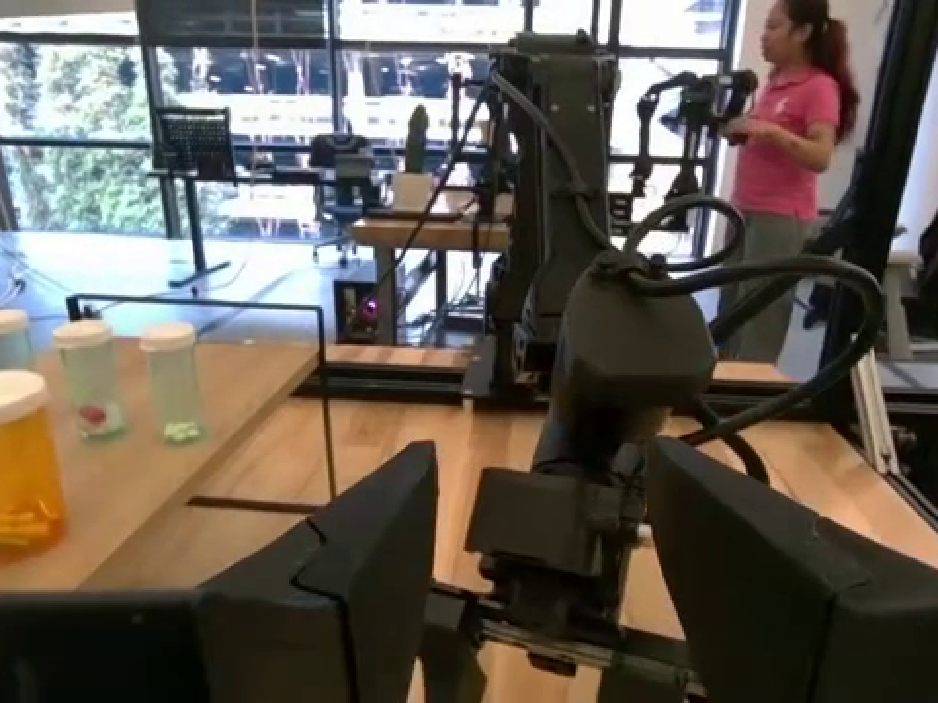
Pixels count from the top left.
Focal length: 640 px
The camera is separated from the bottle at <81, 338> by 320 mm.
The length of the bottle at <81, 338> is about 63 mm.
